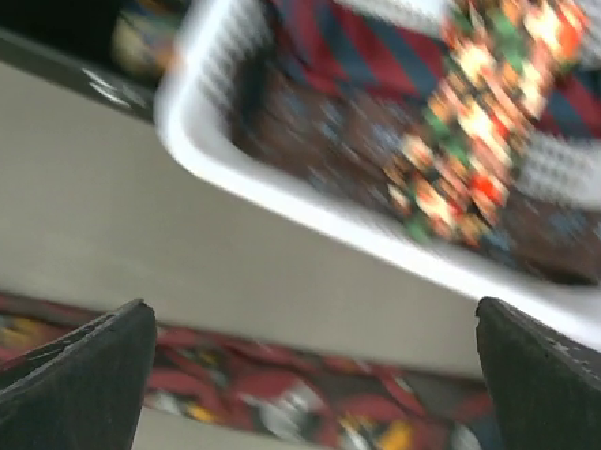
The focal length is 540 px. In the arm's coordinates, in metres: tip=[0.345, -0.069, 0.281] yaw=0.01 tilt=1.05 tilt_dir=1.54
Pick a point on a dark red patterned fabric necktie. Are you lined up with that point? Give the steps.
Dark red patterned fabric necktie: at (337, 49)
Going straight down, the gripper lands at: (293, 324)
Gap right in the image ≈ 0.030 m
Gap up in the image ≈ 0.212 m
Image right, in the arm's axes = (cos(yaw), sin(yaw)) = (cos(0.01), sin(0.01)) = (1.000, 0.010)
Image up, in the arm's axes = (-sin(yaw), cos(yaw)) = (-0.010, 1.000)
Move = gap right × image right + gap up × image up = 0.030 × (1.000, 0.010) + 0.212 × (-0.010, 1.000) = (0.028, 0.212) m
New position = tip + move = (0.345, -0.069) + (0.028, 0.212) = (0.373, 0.143) m
Length of the move = √(0.028² + 0.212²) = 0.214 m
Lined up (within 0.02 m)? 0.214 ≥ 0.02, so no
